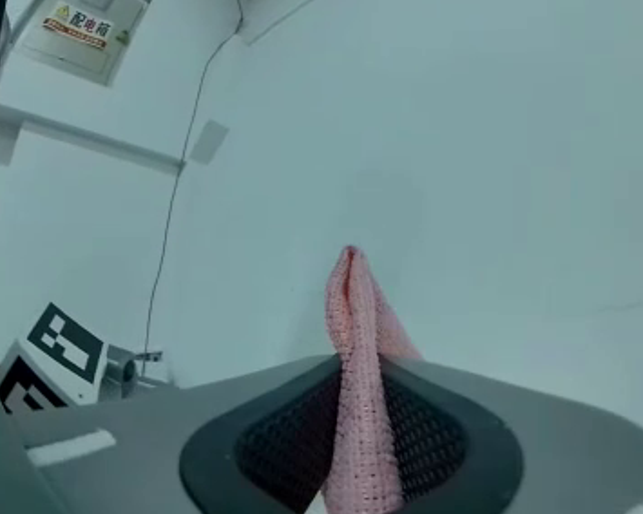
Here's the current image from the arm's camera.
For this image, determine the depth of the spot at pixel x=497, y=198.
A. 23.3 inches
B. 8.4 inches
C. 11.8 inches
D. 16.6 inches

D.

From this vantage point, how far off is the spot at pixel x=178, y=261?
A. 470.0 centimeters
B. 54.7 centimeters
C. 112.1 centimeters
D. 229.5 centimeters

C.

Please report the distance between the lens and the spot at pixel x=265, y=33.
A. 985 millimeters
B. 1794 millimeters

A.

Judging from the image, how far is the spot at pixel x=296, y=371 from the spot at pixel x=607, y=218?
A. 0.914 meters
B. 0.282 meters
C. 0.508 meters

C.

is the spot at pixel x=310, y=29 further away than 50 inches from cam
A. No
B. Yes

A.

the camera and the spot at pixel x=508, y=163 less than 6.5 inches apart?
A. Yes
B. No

B.

